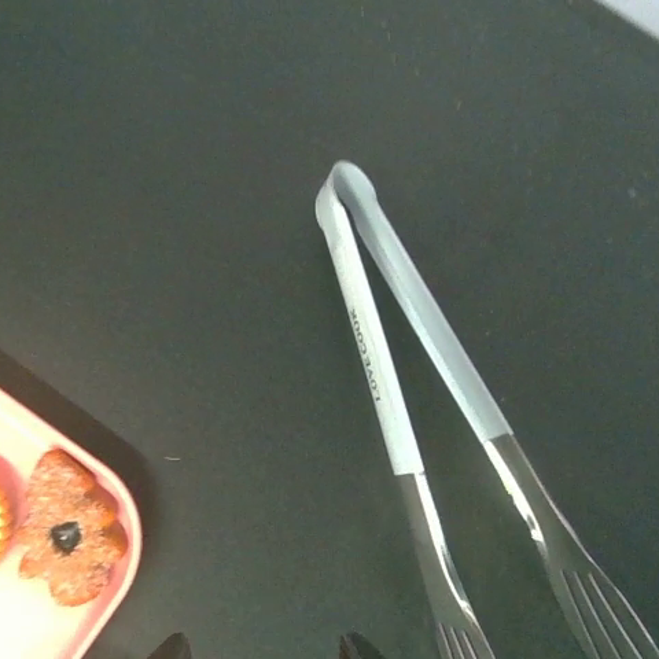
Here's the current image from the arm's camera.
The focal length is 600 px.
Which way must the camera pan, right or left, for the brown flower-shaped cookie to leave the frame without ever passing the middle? Right.
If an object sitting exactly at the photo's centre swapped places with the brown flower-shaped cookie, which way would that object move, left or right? Left.
